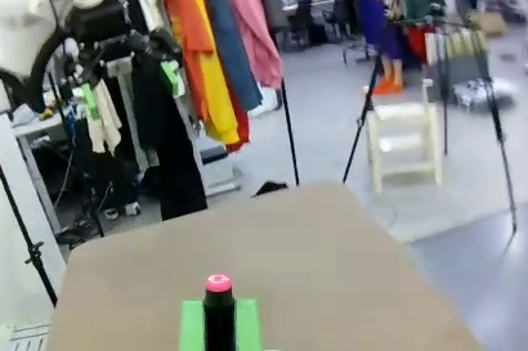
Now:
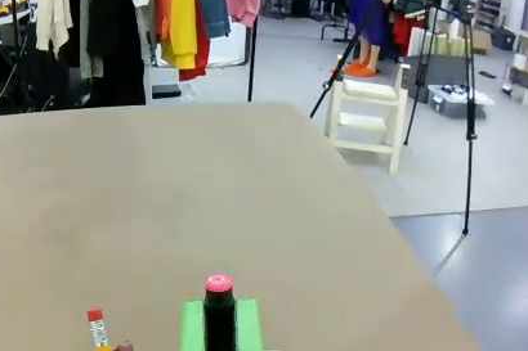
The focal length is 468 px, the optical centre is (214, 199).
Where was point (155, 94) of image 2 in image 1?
[205, 160]
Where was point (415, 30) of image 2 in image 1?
[429, 36]
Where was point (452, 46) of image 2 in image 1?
[467, 44]
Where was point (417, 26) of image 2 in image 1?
[430, 31]
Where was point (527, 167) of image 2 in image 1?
out of view
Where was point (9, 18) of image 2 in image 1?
[56, 120]
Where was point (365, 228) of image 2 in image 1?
[404, 285]
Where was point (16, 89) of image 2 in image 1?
[74, 180]
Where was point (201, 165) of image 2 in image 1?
[273, 257]
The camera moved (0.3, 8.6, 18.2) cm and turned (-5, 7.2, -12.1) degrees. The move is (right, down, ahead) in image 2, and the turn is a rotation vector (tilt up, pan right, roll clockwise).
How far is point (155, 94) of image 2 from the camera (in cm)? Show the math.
Match in image 1: (205, 160)
Lens distortion: small
Without the rotation = (205, 160) rotated by (5, -7.2, 12.1) degrees = (159, 111)
Disparity in y = 111 - 94 = 17 px
Pixels from centre = 111 - 199 = -88 px
Depth = (focal length * move down - pixels from centre * move ahead) / disparity = (468 * 8.6 - (-88) * 18.2) / 17 = (4024.8 - (-1601.6)) / 17 = 5626.4 / 17 = 331.0 cm
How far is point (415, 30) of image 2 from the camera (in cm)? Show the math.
Match in image 1: (429, 36)
Lens distortion: too large to triangulate
Depth ~ 357.5 cm
